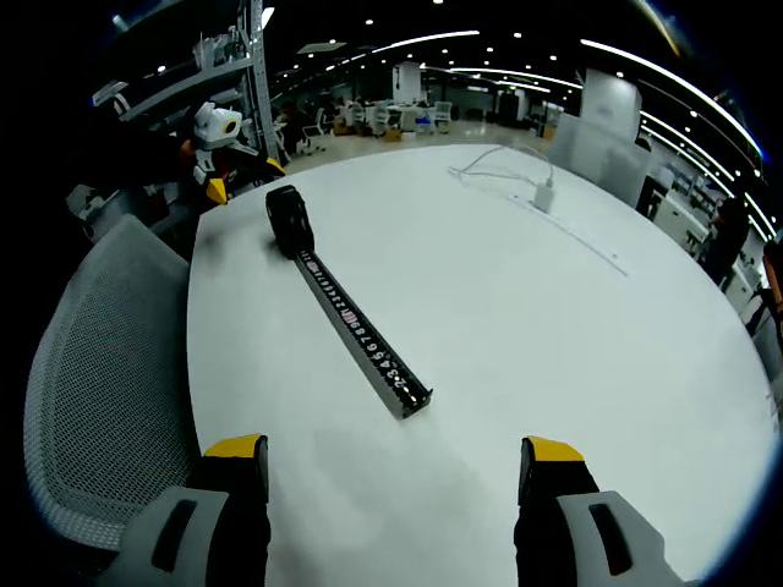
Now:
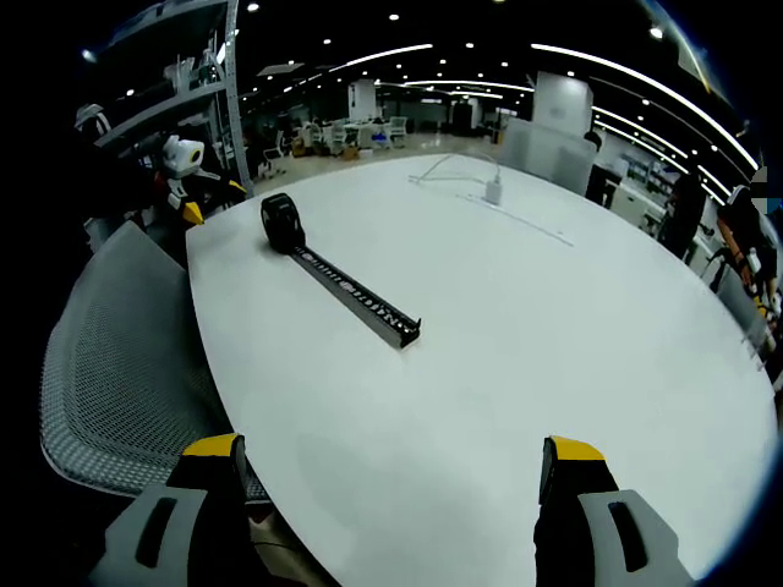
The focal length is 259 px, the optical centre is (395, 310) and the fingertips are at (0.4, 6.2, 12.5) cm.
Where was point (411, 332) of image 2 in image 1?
[418, 400]
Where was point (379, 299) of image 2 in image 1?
[387, 344]
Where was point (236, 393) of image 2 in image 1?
[213, 432]
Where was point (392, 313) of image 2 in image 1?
[399, 369]
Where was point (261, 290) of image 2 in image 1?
[257, 301]
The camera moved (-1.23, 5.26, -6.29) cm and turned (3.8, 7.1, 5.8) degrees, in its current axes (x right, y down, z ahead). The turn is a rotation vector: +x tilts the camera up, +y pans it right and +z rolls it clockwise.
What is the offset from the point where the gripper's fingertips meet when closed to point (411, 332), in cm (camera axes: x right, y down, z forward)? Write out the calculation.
Same point in image 1: (418, 400)
Lens distortion: small
With the camera's turn undone = (418, 400) rotated by (-3.8, -7.1, -5.8) degrees = (396, 418)
Shift in y = 418 - 332 = 86 px
Pixels from centre = 418 - 310 = 108 px
Depth = (focal length * move down - pixels from centre * move ahead) / shift = (259 * 5.26 - 108 * (-6.29)) / 86 = (1362.34 - (-679.32)) / 86 = 2041.66 / 86 = 23.7 cm
Right of the camera = (x - centre x) * depth / focal length = (411 - 395) * 23.7 / 259 = 1.5 cm
Down from the camera = (y - centre y) * depth / focal length = (332 - 310) * 23.7 / 259 = 2.0 cm
From the fingertips = (right, down, depth) - fingertips = (1.5, 2.0, 23.7) - (0.4, 6.2, 12.5) = (1.1, -4.2, 11.2) cm
If I closed now, would that point be between the fingertips? no
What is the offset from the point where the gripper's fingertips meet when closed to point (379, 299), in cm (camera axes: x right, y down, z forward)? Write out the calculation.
Same point in image 1: (387, 344)
Lens distortion: small
With the camera's turn undone = (387, 344) rotated by (-3.8, -7.1, -5.8) degrees = (359, 364)
Shift in y = 364 - 299 = 65 px
Pixels from centre = 364 - 310 = 54 px
Depth = (focal length * move down - pixels from centre * move ahead) / shift = (259 * 5.26 - 54 * (-6.29)) / 65 = (1362.34 - (-339.66)) / 65 = 1702 / 65 = 26.2 cm
Right of the camera = (x - centre x) * depth / focal length = (379 - 395) * 26.2 / 259 = -1.6 cm
Down from the camera = (y - centre y) * depth / focal length = (299 - 310) * 26.2 / 259 = -1.1 cm
From the fingertips = (right, down, depth) - fingertips = (-1.6, -1.1, 26.2) - (0.4, 6.2, 12.5) = (-2.0, -7.3, 13.7) cm
If I closed now, would that point be between the fingertips? no
